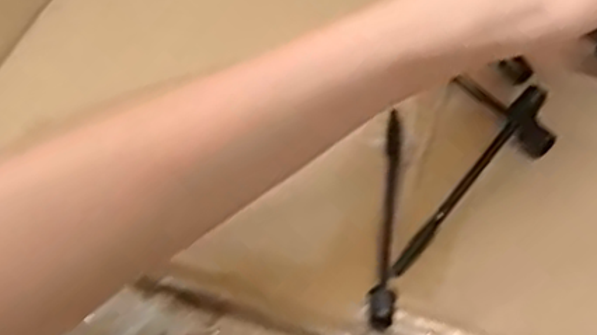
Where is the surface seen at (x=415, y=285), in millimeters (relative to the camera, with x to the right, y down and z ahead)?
(43, 43, 325)

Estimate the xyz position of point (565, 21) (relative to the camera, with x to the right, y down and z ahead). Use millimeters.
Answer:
(86, -47, 285)

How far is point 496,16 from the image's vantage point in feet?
0.90

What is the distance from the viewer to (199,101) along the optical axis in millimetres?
258

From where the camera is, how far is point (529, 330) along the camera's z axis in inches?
12.33

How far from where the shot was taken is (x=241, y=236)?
35.0cm

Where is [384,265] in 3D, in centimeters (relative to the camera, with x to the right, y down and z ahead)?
(3.2, 3.7, 33.1)

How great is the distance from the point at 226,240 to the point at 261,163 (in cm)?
8.6

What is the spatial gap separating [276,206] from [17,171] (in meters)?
0.13

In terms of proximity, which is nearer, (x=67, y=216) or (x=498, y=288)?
(x=67, y=216)

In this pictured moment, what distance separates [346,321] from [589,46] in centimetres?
17.0

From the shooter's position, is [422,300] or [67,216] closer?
[67,216]

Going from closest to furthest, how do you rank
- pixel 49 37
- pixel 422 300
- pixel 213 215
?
1. pixel 213 215
2. pixel 422 300
3. pixel 49 37

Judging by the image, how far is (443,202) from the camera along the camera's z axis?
344mm

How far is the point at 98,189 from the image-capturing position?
252 millimetres

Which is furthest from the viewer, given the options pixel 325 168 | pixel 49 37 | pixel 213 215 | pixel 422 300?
pixel 49 37

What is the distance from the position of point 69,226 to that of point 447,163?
0.546 ft

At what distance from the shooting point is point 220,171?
263mm

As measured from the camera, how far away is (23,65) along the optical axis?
421 mm

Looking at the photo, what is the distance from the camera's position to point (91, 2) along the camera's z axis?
1.453 feet

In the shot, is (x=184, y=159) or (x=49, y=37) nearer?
(x=184, y=159)

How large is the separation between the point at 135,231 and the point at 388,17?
0.10m

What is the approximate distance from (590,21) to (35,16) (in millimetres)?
275
